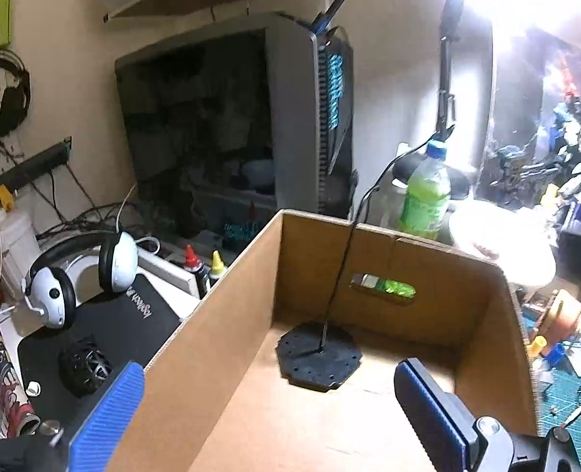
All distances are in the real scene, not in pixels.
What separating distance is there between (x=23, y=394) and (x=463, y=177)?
31.10 inches

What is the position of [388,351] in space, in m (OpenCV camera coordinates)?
(0.129, 0.145, 0.354)

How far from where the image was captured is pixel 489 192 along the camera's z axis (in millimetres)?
434

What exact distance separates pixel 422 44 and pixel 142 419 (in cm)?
67.7

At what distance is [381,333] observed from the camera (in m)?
0.38

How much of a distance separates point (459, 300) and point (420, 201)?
0.442ft

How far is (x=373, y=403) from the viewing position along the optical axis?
295 millimetres

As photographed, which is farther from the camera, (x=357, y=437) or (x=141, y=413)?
(x=357, y=437)

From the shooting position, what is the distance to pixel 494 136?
15.89 inches

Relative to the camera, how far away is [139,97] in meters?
0.55

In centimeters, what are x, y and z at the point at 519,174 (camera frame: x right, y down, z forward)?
(38.7, -12.0, 39.6)

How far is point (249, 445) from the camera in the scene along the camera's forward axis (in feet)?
0.82

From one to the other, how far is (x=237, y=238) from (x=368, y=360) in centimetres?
37.8

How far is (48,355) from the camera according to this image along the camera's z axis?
12.89 inches

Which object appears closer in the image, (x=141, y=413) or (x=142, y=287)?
(x=141, y=413)

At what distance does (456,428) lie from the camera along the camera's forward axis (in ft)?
0.20

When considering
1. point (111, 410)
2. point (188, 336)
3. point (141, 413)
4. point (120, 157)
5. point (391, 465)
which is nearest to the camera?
point (111, 410)
